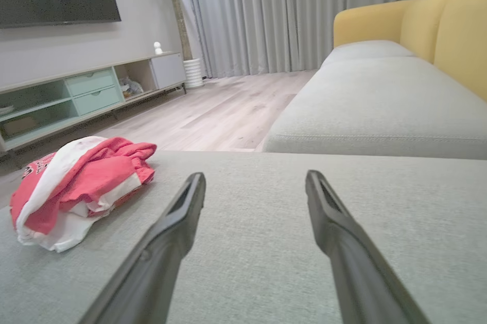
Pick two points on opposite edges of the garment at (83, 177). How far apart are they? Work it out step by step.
Physical size: about 21.4 cm
Opposite edges: (16, 236), (126, 140)
Apparent size = sqrt((126 - 16)^2 + (236 - 140)^2) = 146 px
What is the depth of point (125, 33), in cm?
266.3
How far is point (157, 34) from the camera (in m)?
3.069
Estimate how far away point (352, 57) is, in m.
1.495
